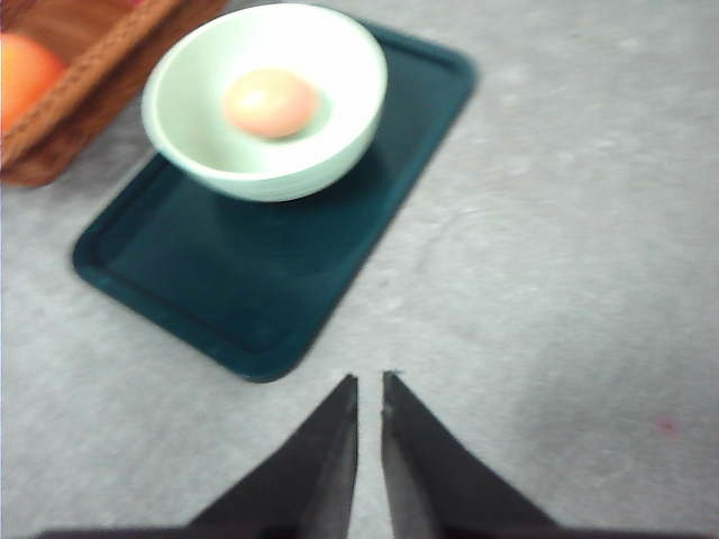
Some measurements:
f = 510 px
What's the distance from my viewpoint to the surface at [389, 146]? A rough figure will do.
337 millimeters

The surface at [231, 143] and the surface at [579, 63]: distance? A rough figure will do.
247 millimeters

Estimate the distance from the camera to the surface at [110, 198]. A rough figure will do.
339 millimeters

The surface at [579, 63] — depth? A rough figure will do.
361 millimeters

